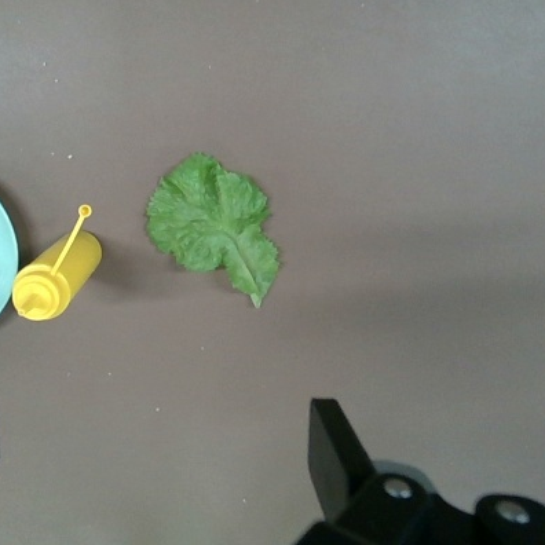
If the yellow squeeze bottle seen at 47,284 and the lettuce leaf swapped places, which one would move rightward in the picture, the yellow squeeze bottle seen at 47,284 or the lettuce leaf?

the yellow squeeze bottle

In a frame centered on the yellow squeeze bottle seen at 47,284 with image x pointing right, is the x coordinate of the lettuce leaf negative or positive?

positive

